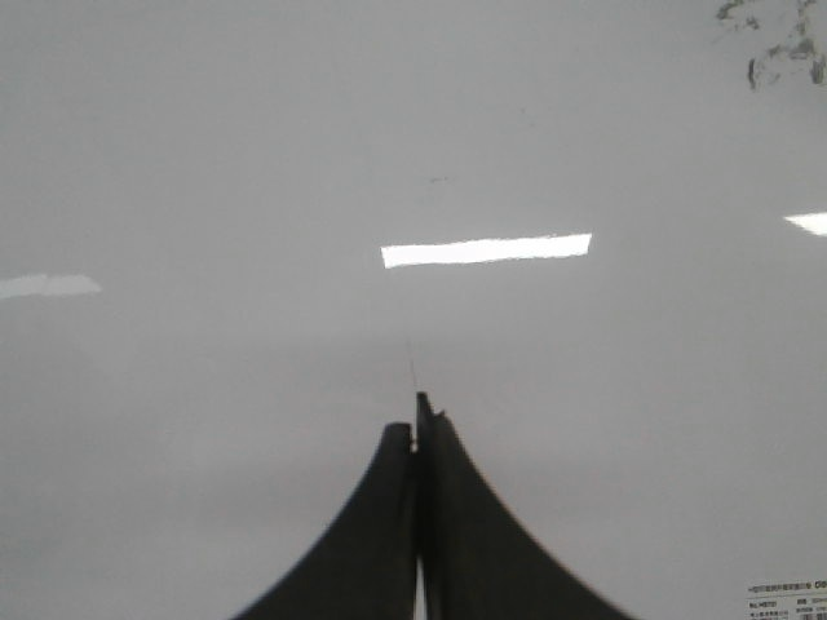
My fingers vs the small printed label at 786,601: how far apart, left to right? Report lengths in cm. -> right: 17.4 cm
In the end effector frame, what up/down move lines me up with the small printed label at 786,601? Report lengths in cm. -> down: 17.1 cm
Along the direction of approach, how far does the small printed label at 786,601 lie ahead of the tips? Report lengths in cm. -> 13.6 cm
